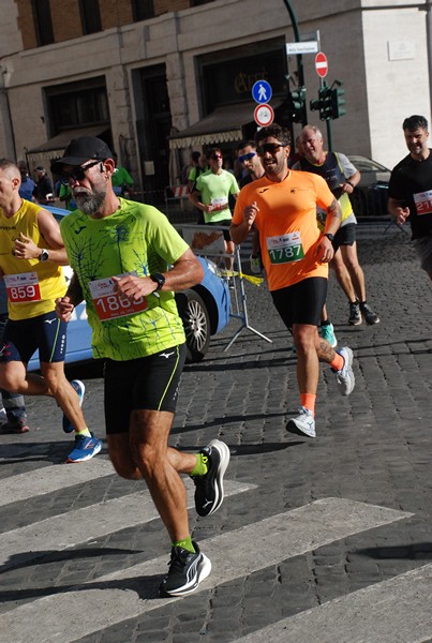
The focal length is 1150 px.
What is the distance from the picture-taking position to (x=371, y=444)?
23.7ft

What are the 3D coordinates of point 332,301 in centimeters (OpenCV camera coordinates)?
(142, -24, 1404)

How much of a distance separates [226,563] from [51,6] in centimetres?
3986

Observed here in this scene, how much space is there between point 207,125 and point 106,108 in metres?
7.05

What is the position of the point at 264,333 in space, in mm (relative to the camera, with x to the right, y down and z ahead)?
(517, 132, 12359)

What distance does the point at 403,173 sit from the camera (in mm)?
9633

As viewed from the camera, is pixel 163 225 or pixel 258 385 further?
pixel 258 385

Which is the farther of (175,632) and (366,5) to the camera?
(366,5)

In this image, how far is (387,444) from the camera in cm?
718

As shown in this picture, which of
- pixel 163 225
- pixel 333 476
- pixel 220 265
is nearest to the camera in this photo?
pixel 163 225

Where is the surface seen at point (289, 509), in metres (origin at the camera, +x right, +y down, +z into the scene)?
(0.38, 0.97, 5.97)

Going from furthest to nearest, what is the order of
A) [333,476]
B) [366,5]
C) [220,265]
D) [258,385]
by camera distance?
[366,5], [220,265], [258,385], [333,476]

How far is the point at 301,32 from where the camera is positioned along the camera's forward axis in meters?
32.5

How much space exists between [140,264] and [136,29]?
34.5 m

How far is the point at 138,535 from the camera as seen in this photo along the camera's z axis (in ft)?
19.1

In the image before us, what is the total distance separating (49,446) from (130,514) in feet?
6.73

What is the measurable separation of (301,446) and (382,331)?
14.4ft

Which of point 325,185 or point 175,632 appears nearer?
point 175,632

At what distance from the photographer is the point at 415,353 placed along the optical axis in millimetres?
10266

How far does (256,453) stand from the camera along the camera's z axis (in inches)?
287

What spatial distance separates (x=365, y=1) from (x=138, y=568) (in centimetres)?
2783

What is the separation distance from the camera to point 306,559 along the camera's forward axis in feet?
16.9

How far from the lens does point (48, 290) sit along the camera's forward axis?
770cm
